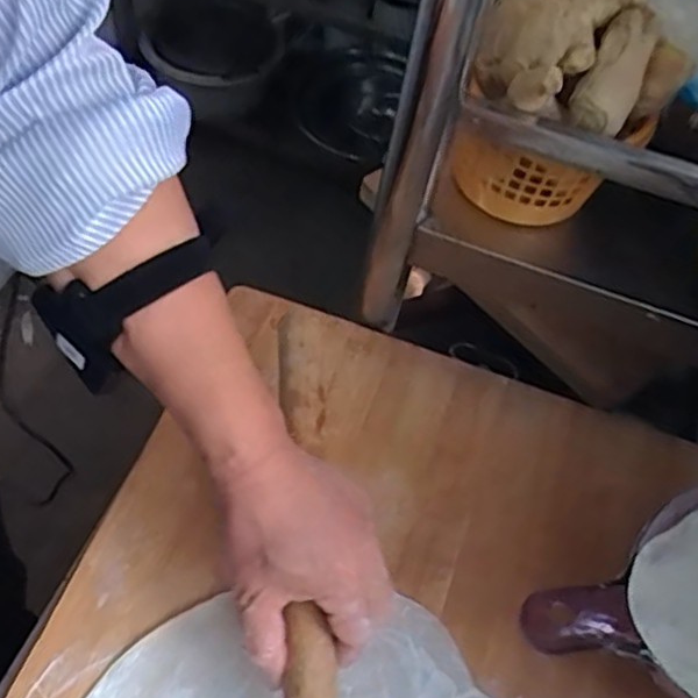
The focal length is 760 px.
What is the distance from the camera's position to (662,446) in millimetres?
580

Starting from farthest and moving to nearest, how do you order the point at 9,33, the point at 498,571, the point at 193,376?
the point at 498,571, the point at 193,376, the point at 9,33

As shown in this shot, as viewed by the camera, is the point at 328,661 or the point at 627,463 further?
the point at 627,463

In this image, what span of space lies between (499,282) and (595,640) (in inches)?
9.39

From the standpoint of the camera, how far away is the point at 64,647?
453 mm

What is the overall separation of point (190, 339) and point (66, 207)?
87mm

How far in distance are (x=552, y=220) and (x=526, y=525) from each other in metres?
0.210

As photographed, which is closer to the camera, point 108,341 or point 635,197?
point 108,341

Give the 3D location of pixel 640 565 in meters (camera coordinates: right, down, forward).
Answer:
(0.186, 0.139, 0.489)

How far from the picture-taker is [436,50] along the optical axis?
0.429 m

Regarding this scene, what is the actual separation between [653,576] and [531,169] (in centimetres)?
26.9

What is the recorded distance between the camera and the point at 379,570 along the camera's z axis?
0.421m

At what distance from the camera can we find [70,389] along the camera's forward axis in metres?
1.368

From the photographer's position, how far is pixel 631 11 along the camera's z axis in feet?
1.414

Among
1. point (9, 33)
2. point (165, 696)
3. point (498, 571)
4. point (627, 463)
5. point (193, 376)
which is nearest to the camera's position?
point (9, 33)

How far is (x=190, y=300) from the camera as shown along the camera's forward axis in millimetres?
387

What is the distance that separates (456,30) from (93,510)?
1.116m

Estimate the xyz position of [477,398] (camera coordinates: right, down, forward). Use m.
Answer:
(0.098, 0.038, 0.585)

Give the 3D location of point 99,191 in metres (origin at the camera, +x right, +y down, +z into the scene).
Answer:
(-0.121, -0.076, 0.363)

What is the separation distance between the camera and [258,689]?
0.448 meters

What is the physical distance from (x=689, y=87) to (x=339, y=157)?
111.8cm

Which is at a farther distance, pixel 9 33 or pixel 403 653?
pixel 403 653

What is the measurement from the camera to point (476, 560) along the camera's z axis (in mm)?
519
